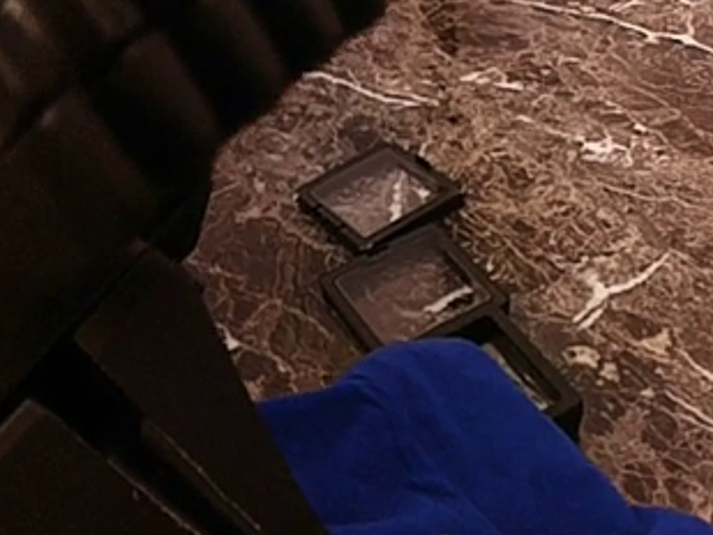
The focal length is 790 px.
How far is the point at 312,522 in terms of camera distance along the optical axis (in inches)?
4.63

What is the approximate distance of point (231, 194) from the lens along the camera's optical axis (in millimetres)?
473

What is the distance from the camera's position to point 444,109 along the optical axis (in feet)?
1.658

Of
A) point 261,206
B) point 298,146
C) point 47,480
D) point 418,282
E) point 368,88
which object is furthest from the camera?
point 368,88

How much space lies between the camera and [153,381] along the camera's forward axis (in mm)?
108

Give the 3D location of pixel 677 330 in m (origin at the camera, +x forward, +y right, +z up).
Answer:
(0.349, 0.150, -0.029)

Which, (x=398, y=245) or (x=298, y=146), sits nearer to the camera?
(x=398, y=245)

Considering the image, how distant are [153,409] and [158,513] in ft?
0.047

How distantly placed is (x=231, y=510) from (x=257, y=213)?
0.354 m

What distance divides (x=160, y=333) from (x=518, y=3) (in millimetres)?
564

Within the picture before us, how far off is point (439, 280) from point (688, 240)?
13.5cm

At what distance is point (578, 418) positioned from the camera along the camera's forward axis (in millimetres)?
314

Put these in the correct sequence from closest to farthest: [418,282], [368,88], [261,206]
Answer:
[418,282] → [261,206] → [368,88]

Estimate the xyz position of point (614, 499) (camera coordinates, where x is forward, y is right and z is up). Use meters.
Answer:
(0.238, 0.083, -0.075)

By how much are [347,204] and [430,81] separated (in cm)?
14.2

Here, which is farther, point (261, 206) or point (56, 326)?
point (261, 206)

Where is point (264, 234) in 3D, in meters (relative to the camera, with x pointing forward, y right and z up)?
(0.441, -0.052, 0.019)

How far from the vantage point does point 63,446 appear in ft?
0.322

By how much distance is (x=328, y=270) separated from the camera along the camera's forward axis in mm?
412

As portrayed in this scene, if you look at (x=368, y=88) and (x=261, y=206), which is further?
(x=368, y=88)

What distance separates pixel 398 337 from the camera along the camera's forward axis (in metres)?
0.367

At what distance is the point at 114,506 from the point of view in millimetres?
101

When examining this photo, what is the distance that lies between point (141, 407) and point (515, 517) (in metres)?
0.162
